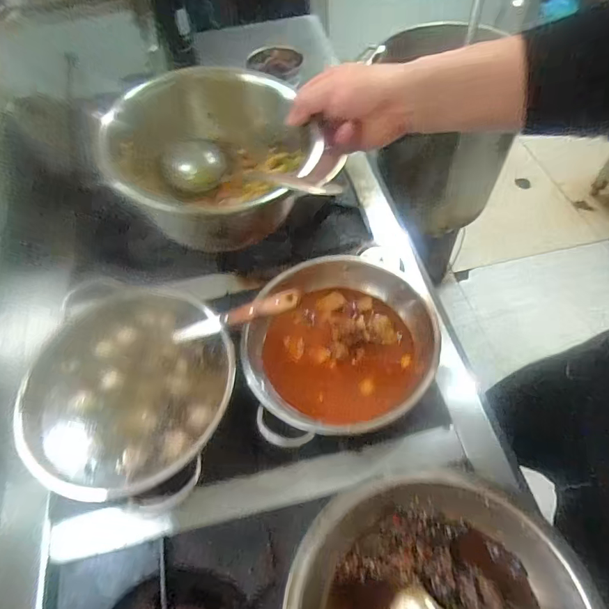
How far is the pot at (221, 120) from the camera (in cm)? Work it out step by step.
Endpoints: (96, 156), (323, 156)
True span: about 23.6 cm
Span in the image = 323 - 96 = 227 px
Focal length: about 440 px
Depth = focal length * true span / span in the image = 440 * 23.6 / 227 = 45.7 cm
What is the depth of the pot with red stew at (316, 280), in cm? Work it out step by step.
Endpoints: (240, 345), (440, 345)
True span: about 28.4 cm
Span in the image = 440 - 240 = 200 px
Depth = focal length * true span / span in the image = 440 * 28.4 / 200 = 62.5 cm
